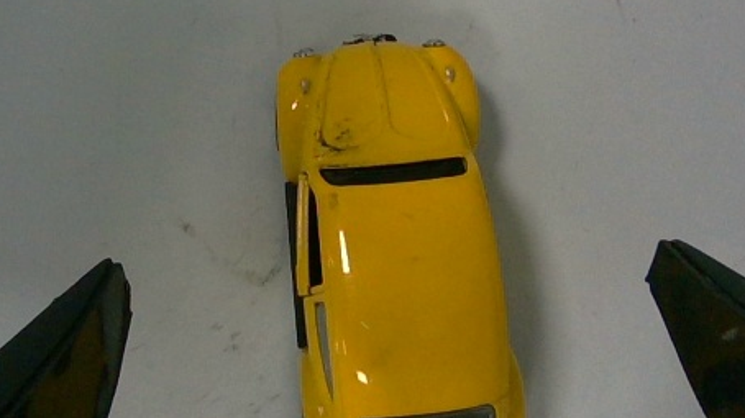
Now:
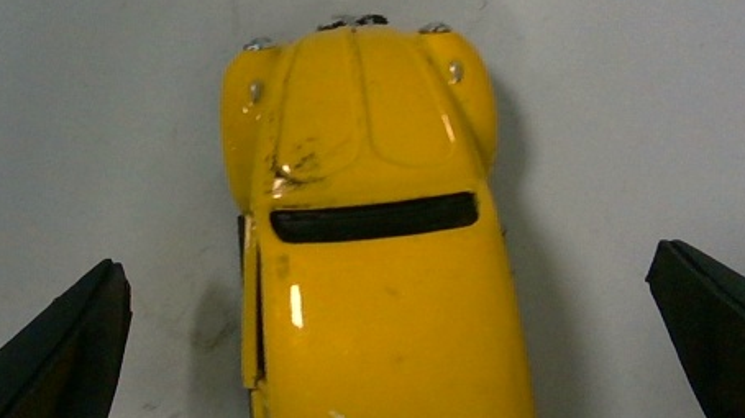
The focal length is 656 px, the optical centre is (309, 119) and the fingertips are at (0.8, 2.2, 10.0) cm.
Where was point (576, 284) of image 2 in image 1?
[539, 237]
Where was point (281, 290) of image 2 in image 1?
[332, 217]
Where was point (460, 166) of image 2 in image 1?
[453, 139]
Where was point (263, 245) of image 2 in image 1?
[316, 188]
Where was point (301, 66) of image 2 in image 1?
[338, 68]
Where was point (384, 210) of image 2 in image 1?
[400, 168]
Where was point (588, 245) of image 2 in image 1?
[548, 208]
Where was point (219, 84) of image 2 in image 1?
[271, 83]
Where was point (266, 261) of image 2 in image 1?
[320, 198]
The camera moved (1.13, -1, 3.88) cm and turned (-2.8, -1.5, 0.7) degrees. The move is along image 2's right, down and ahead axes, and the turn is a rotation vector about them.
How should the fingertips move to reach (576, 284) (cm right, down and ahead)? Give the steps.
Same point in image 1: (539, 237)
Lens distortion: small
Corrected for the turn = (539, 237) rotated by (2.8, 1.5, -0.7) degrees = (558, 202)
Shift in y = 202 - 284 = -82 px
Pixels from centre = 202 - 119 = 83 px
Depth = (focal length * move down - pixels from centre * move ahead) / shift = (656 * (-1) - 83 * 3.88) / (-82) = (-656 - 322.04) / (-82) = -978.04 / (-82) = 11.9 cm
Right of the camera = (x - centre x) * depth / focal length = (576 - 309) * 11.9 / 656 = 4.8 cm
Down from the camera = (y - centre y) * depth / focal length = (284 - 119) * 11.9 / 656 = 3.0 cm
Offset = (right, down, depth) - fingertips = (4.8, 3.0, 11.9) - (0.8, 2.2, 10.0) = (4.0, 0.8, 1.9) cm
Between the fingers? maybe
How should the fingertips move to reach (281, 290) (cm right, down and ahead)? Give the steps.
Same point in image 1: (332, 217)
Lens distortion: small
Corrected for the turn = (332, 217) rotated by (2.8, 1.5, -0.7) degrees = (350, 184)
Shift in y = 184 - 290 = -106 px
Pixels from centre = 184 - 119 = 65 px
Depth = (focal length * move down - pixels from centre * move ahead) / shift = (656 * (-1) - 65 * 3.88) / (-106) = (-656 - 252.2) / (-106) = -908.2 / (-106) = 8.6 cm
Right of the camera = (x - centre x) * depth / focal length = (281 - 309) * 8.6 / 656 = -0.4 cm
Down from the camera = (y - centre y) * depth / focal length = (290 - 119) * 8.6 / 656 = 2.2 cm
Offset = (right, down, depth) - fingertips = (-0.4, 2.2, 8.6) - (0.8, 2.2, 10.0) = (-1.2, 0.0, -1.4) cm
Between the fingers? yes
